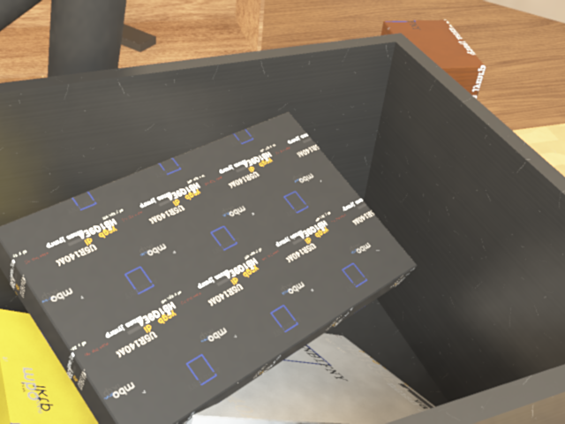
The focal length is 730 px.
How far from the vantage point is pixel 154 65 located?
1.539ft

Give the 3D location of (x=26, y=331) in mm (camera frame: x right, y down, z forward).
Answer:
(-164, 76, 465)

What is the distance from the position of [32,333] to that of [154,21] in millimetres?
1699

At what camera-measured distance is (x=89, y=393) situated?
0.34 m

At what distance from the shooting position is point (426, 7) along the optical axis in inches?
110.59

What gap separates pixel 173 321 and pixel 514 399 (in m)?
0.17

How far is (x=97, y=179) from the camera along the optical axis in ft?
1.63

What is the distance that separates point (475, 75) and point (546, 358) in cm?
28.1

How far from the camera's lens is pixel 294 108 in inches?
20.69

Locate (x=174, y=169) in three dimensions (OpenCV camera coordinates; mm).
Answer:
(-62, -25, 419)

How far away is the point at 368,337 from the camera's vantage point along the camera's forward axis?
0.59m

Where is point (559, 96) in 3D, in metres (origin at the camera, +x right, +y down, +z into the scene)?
(0.883, -0.367, 2.355)

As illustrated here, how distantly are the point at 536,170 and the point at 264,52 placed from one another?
0.19m

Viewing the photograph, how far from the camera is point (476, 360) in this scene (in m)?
0.51

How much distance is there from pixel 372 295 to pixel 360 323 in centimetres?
18.8

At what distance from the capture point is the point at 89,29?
0.48 meters

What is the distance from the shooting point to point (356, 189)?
1.985 feet
